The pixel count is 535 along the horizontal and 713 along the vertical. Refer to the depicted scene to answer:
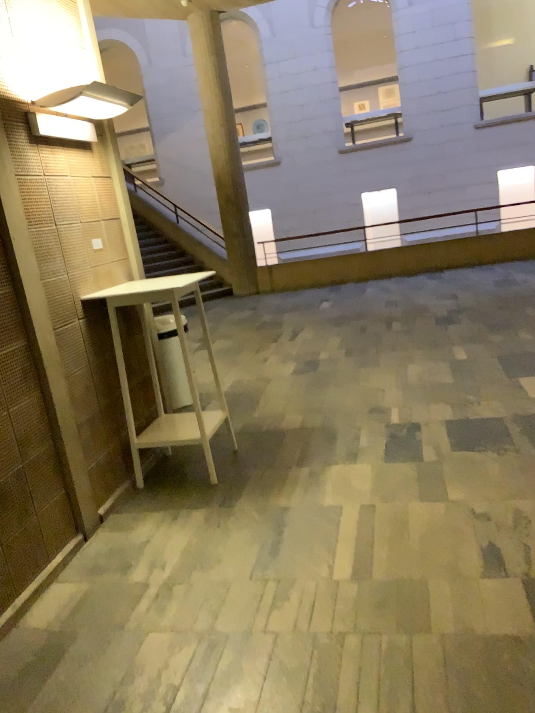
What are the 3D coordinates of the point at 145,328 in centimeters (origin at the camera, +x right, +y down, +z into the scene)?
(-73, -12, 359)

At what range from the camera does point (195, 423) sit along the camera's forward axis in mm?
3635

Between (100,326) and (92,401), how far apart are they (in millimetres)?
436

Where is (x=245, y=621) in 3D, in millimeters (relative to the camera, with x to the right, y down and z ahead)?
(-80, 1037, 2260)

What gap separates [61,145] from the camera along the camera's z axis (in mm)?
3123

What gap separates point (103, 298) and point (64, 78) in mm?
1233

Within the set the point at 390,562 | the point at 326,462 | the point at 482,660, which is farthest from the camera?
the point at 326,462

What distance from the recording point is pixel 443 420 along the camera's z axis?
383 cm

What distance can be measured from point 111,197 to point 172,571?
7.38 ft

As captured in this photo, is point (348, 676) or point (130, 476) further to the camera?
point (130, 476)

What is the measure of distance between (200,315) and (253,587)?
1814 mm

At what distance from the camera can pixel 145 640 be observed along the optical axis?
2.23 metres

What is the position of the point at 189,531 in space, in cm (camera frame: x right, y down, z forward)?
(-38, 91, 296)

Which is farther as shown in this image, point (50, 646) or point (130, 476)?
point (130, 476)

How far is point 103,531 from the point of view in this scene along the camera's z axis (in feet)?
10.1

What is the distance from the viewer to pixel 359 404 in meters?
4.38

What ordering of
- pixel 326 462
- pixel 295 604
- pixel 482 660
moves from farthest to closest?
1. pixel 326 462
2. pixel 295 604
3. pixel 482 660

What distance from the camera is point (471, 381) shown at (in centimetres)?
446

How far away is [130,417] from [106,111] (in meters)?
1.71

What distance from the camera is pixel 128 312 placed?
352 centimetres

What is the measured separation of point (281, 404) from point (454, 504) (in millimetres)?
1988

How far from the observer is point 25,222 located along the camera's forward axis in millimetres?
2754

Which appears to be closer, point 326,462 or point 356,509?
point 356,509
